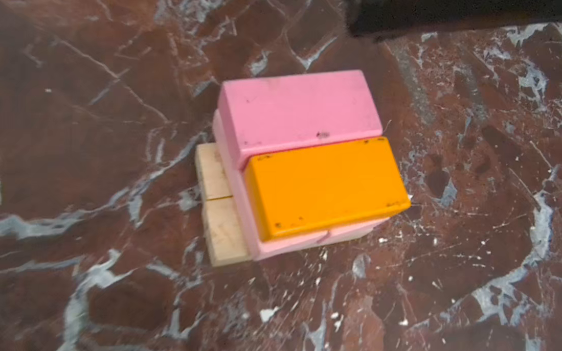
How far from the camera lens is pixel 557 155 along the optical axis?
0.793 ft

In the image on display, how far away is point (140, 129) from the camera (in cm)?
16.1

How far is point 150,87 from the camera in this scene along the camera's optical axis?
172 millimetres

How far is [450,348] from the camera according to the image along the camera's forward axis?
168 mm

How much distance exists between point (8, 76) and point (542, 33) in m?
0.342

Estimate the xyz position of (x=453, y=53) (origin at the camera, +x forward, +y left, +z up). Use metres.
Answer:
(0.248, -0.109, 0.072)

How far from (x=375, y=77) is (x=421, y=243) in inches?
3.73

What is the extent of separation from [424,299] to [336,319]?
0.160 ft

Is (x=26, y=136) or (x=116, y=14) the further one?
(x=116, y=14)

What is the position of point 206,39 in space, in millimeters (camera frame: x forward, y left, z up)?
(193, 41, 68)

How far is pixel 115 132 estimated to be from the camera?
157 mm

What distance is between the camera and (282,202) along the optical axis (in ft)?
0.393

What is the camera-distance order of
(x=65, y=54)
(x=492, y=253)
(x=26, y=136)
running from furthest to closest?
(x=492, y=253)
(x=65, y=54)
(x=26, y=136)

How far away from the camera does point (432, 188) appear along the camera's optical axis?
20.1 cm

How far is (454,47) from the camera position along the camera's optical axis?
250 millimetres

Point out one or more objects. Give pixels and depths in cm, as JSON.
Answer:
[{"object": "pink block", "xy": [297, 109], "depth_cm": 13.5}, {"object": "orange block", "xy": [326, 186], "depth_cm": 12.7}]

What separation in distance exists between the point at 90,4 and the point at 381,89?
0.540ft

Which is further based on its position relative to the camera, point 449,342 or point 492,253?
point 492,253
